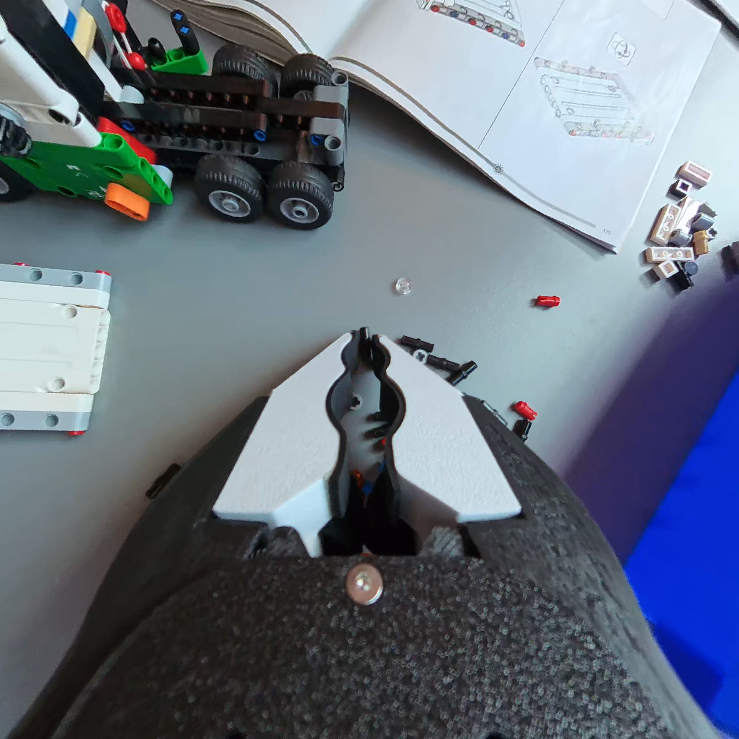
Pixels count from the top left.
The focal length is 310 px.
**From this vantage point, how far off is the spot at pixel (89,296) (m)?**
roughly 0.142 m

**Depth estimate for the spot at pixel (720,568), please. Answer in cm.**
roughly 11.3 cm

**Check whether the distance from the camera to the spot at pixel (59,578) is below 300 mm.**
yes

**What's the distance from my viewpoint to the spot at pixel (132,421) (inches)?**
roughly 5.6 in

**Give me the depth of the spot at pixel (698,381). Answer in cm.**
roughly 16.1 cm

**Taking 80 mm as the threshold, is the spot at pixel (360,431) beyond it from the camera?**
yes

